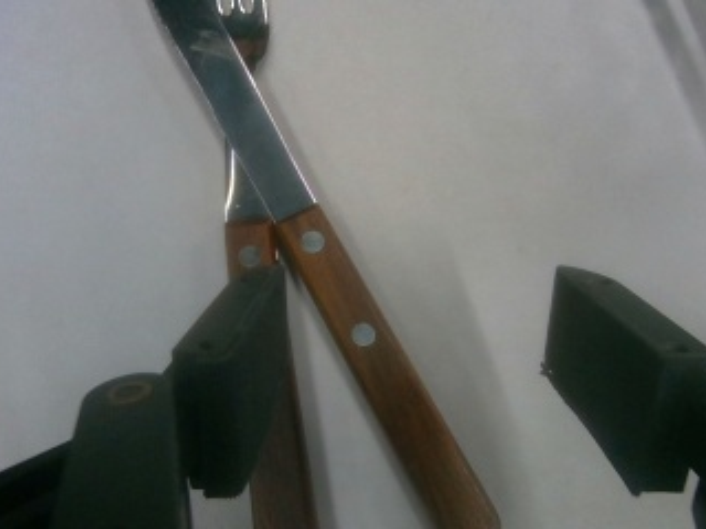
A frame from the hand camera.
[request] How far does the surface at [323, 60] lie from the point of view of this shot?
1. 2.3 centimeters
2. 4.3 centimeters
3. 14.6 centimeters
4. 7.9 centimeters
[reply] 3.
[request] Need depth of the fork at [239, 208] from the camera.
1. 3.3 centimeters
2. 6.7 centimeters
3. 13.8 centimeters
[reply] 3.
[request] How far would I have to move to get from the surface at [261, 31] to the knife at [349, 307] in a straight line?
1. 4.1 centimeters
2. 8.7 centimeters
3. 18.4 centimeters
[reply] 2.
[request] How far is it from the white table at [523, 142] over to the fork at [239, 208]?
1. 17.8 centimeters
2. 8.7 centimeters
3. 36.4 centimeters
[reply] 2.
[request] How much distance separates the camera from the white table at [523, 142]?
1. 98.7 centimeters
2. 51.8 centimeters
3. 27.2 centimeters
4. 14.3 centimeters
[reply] 4.
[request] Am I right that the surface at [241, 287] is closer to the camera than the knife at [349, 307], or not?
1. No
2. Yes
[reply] 2.
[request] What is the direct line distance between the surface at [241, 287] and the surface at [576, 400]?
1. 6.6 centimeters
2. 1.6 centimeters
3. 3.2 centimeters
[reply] 1.
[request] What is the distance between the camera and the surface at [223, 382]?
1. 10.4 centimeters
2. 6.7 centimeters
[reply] 2.
